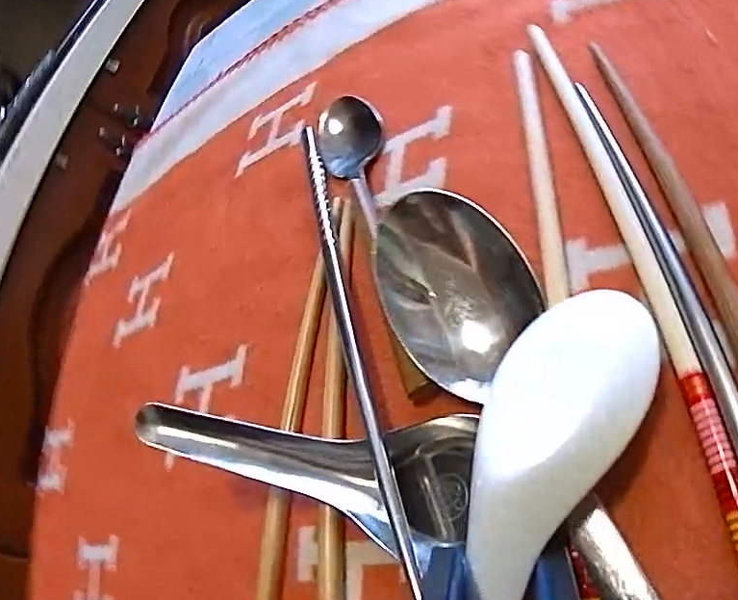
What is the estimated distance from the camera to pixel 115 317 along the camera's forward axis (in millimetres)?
332

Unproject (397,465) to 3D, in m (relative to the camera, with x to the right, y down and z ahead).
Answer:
(0.007, 0.042, 0.147)

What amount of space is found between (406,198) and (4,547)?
40.8 centimetres

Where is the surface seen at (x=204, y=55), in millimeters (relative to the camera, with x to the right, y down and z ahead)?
(-155, -222, 487)

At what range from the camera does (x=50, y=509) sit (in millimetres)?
308

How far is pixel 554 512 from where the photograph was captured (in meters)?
0.10

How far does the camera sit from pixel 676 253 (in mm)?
129

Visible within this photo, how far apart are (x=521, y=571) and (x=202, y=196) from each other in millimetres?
270

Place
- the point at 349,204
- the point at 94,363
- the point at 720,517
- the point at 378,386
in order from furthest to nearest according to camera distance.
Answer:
the point at 94,363 → the point at 349,204 → the point at 378,386 → the point at 720,517

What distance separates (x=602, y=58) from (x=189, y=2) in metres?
0.65

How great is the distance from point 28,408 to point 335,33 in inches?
13.97

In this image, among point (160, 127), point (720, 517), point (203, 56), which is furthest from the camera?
point (203, 56)

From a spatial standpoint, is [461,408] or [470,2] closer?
[461,408]

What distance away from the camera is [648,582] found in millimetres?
99

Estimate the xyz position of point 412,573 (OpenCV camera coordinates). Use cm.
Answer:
(0.9, 6.4, 12.8)

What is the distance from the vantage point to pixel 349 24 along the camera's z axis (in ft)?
1.01

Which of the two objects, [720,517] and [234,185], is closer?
[720,517]

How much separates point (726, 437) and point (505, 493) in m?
0.05

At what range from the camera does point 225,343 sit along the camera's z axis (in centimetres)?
23.8

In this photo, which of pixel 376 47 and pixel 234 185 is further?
pixel 234 185

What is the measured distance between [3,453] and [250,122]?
12.06 inches

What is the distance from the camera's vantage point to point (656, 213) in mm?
139

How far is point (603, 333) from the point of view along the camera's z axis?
0.382 ft
